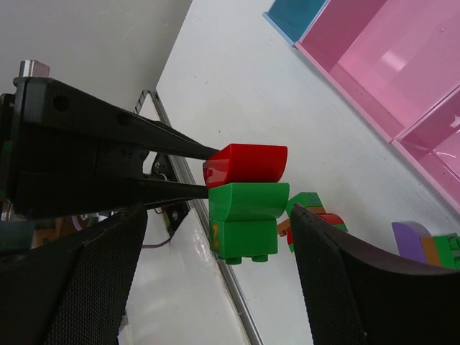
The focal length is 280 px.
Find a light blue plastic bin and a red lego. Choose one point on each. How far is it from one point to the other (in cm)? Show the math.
Light blue plastic bin: pixel (291, 17), depth ≈ 35.0 cm
Red lego: pixel (241, 162), depth ≈ 14.3 cm
Gap in the image plane ≈ 20.5 cm
Depth gap = 35.0 - 14.3 = 20.7 cm
Total distance = sqrt(gap in the image plane^2 + depth gap^2) = sqrt(20.5^2 + 20.7^2) = 29.1 cm
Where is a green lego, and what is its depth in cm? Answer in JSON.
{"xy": [233, 201], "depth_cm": 14.0}
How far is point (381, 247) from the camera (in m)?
0.289
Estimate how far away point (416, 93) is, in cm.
26.8
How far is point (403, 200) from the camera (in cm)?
27.5
